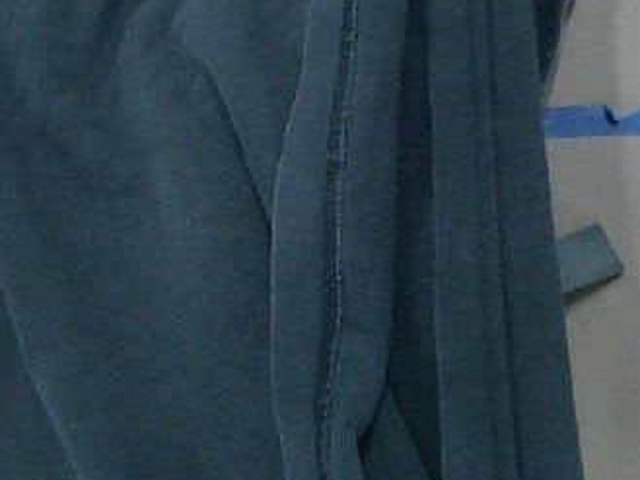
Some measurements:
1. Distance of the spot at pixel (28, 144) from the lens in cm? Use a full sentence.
The estimated depth of the spot at pixel (28, 144) from the camera is 35 cm.
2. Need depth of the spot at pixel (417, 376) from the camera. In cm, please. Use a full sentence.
The depth at the spot at pixel (417, 376) is 27 cm.
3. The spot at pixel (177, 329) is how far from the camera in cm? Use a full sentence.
The spot at pixel (177, 329) appears at a camera distance of 31 cm.
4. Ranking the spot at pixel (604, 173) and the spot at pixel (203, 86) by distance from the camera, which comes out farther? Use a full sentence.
Of the spot at pixel (604, 173) and the spot at pixel (203, 86), the more remote from the camera is the spot at pixel (203, 86).
